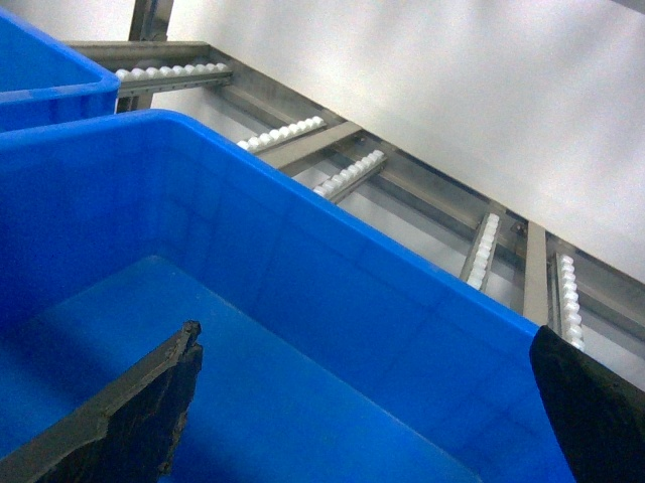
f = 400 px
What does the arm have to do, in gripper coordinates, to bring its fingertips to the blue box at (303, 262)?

Left by 0.034 metres; down by 0.110 metres; forward by 0.208 metres

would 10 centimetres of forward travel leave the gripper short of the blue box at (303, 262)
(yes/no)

Yes

